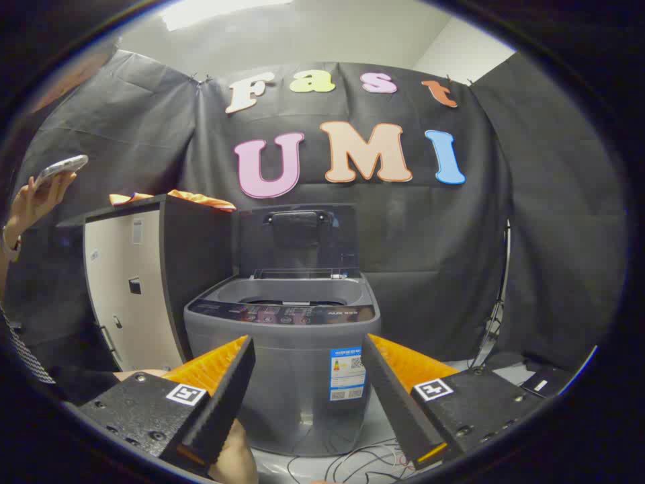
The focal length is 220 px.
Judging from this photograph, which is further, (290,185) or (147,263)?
(290,185)

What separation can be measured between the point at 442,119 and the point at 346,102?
430mm

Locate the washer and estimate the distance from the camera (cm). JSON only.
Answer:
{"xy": [285, 376], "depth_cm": 26.7}

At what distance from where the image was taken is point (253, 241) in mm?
601

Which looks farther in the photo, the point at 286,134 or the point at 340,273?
the point at 286,134

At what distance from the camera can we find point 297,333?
272mm

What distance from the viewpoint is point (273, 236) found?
0.60 metres

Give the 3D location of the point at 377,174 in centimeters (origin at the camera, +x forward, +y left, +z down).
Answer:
(73.8, -19.7, -27.7)

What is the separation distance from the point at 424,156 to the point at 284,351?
848mm

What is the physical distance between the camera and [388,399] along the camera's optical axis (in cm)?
7.9

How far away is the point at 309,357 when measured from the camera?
268 millimetres

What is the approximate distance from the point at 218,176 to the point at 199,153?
0.18 m

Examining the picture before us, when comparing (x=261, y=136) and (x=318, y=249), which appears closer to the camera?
(x=318, y=249)

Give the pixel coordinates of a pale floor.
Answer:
(376, 423)

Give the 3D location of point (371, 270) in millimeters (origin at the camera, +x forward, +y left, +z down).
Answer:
(749, -171, 113)

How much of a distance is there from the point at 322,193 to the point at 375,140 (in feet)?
1.05

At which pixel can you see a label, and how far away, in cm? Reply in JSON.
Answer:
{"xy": [347, 374], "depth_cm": 26.8}

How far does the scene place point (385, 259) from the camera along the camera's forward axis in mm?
746

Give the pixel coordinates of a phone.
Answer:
(60, 168)

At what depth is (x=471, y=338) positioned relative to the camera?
0.75m

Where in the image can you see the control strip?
(285, 314)

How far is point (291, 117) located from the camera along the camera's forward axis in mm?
744
